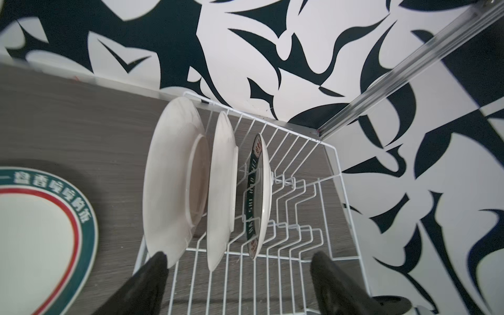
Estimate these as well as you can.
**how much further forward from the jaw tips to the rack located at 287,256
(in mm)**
Roughly 175mm.

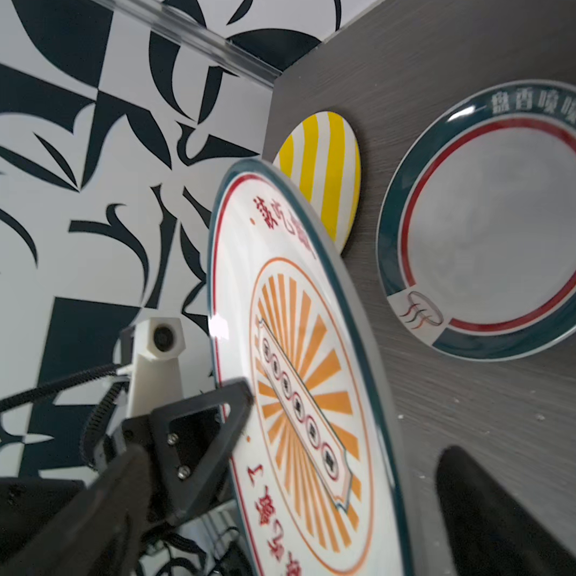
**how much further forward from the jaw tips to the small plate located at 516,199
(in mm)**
Roughly 206mm.

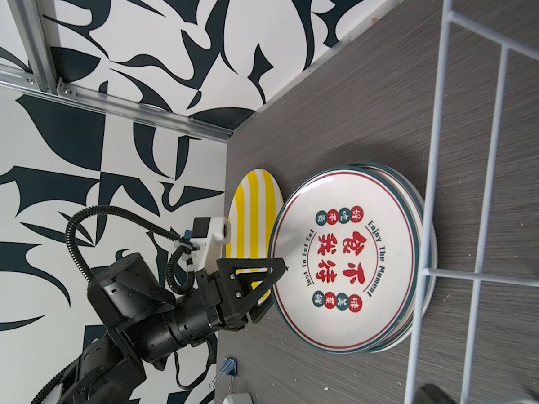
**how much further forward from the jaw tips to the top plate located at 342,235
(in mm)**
Roughly 261mm.

